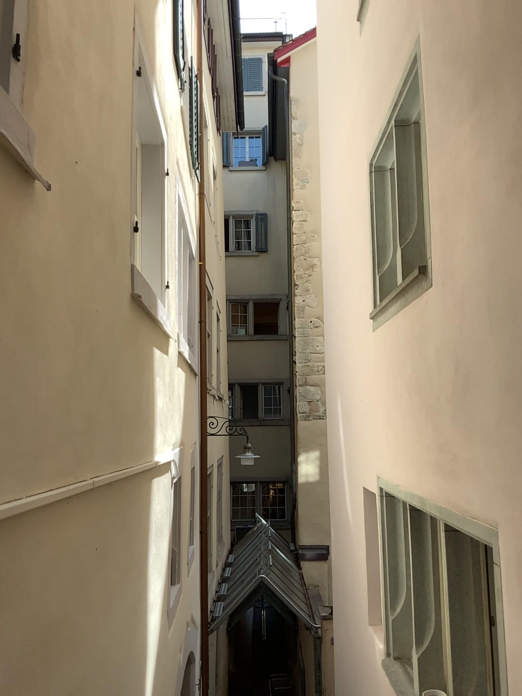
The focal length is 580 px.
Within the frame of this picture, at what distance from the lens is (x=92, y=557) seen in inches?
89.1

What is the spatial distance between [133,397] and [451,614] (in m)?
2.02

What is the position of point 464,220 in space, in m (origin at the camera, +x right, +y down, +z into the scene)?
(0.91, -0.56, 2.59)

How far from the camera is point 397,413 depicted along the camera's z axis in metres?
3.95

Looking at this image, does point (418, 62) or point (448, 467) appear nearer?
point (448, 467)

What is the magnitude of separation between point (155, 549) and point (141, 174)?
270 centimetres

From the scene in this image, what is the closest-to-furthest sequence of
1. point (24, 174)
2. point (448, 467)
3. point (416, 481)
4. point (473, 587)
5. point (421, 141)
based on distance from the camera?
1. point (24, 174)
2. point (473, 587)
3. point (448, 467)
4. point (421, 141)
5. point (416, 481)

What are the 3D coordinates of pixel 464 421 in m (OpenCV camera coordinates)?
(0.92, 0.34, 2.62)

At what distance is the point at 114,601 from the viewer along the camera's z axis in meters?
2.60

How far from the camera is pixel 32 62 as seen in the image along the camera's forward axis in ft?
5.68

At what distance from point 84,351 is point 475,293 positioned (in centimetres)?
164

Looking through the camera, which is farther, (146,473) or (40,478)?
(146,473)

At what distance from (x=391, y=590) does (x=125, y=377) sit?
3005mm

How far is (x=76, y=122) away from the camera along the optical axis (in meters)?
2.14

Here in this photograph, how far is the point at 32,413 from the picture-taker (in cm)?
169

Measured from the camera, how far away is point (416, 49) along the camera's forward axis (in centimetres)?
328

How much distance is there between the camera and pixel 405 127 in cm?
384

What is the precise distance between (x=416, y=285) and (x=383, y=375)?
108 cm

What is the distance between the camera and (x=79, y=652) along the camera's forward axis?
2066mm

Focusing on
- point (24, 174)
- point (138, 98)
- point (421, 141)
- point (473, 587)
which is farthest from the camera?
point (138, 98)

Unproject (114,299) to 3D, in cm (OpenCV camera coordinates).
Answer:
(-68, -22, 266)

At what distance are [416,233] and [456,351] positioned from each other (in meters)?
1.14

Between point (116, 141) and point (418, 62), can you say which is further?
point (418, 62)
